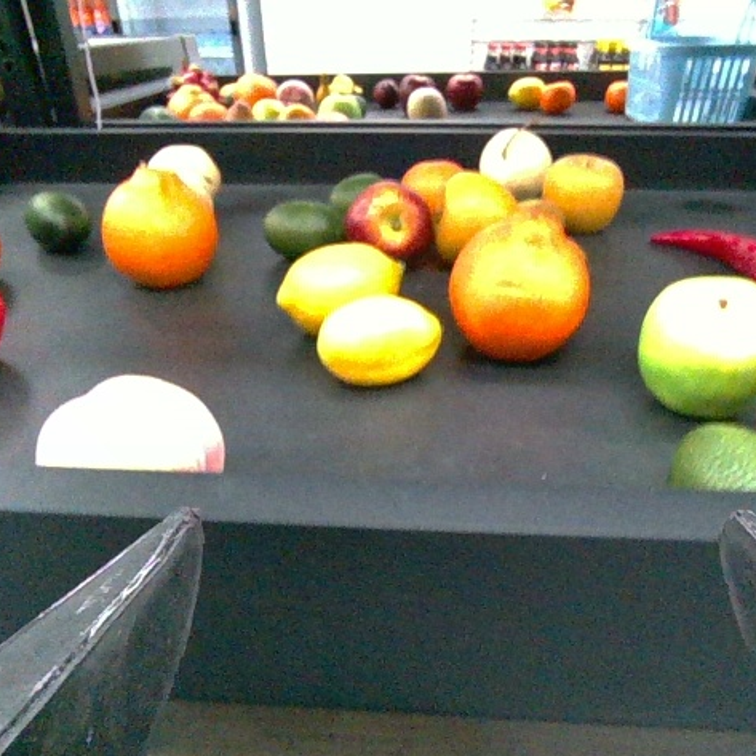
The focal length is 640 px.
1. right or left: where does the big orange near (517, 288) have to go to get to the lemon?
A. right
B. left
B.
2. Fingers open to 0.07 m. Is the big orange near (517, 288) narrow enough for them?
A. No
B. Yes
A.
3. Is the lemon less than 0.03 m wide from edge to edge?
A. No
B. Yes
A.
